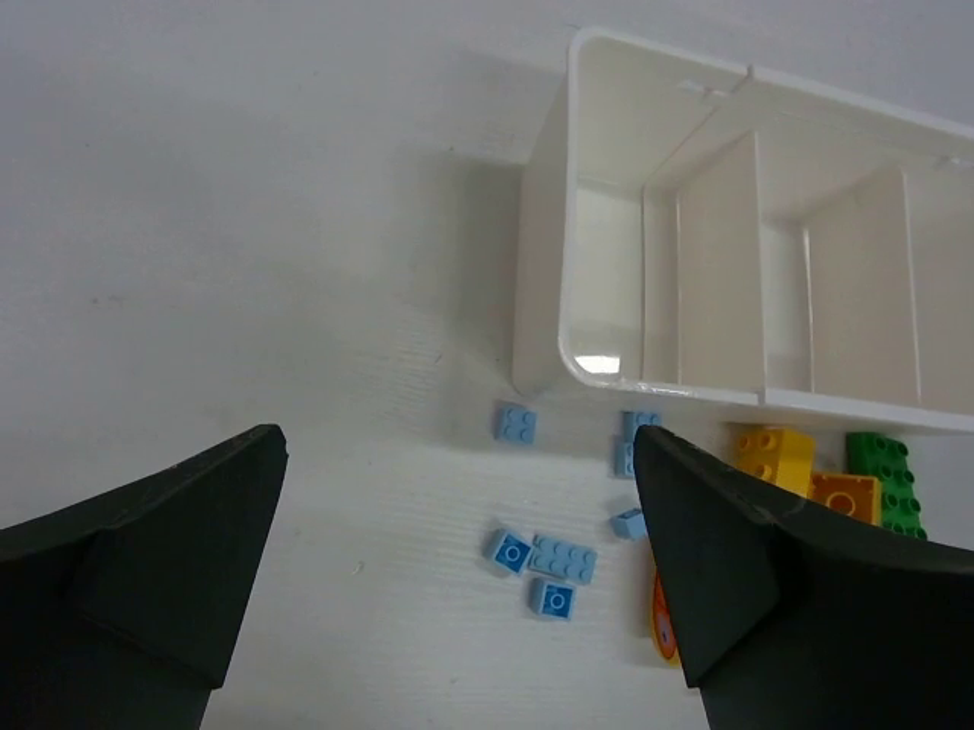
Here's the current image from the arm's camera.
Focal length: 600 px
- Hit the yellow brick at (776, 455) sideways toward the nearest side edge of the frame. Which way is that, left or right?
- Right
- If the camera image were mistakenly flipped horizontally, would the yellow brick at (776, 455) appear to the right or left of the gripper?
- Left
